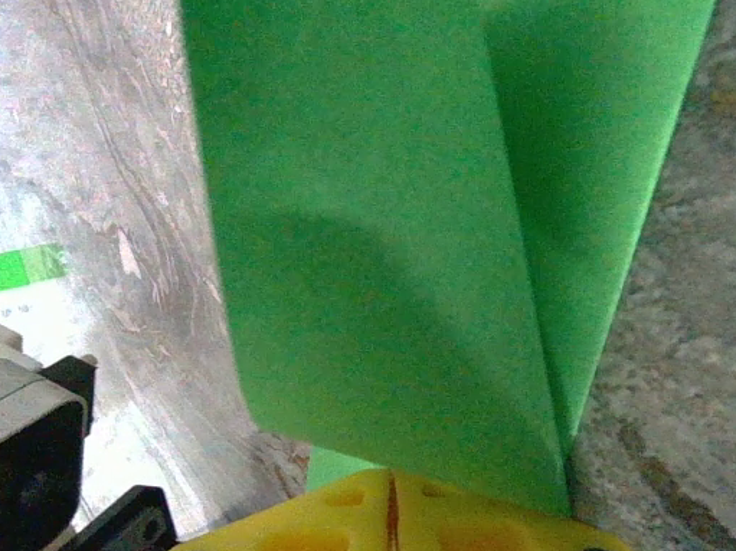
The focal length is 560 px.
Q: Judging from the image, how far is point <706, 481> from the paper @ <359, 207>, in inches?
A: Roughly 1.8 in.
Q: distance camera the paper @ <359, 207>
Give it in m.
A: Roughly 0.059 m.
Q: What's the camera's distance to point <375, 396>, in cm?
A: Roughly 6.8 cm.
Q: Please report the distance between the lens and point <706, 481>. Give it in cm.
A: Roughly 5.4 cm.
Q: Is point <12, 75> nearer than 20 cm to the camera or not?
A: No.
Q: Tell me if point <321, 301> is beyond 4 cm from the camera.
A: Yes.
